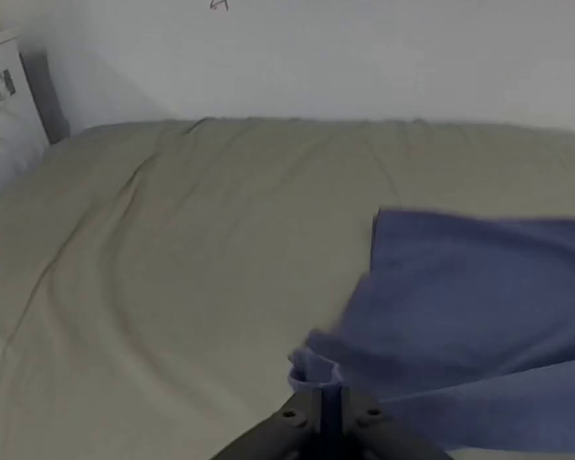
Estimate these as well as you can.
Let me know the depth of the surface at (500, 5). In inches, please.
23.6 in.
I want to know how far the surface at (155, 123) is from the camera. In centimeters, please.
86.2 cm.
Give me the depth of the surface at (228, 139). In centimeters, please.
72.0 cm.
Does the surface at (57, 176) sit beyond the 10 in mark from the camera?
Yep.
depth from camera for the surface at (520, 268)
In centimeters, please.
32.5 cm.
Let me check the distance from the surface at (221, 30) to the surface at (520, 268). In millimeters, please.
801 mm.
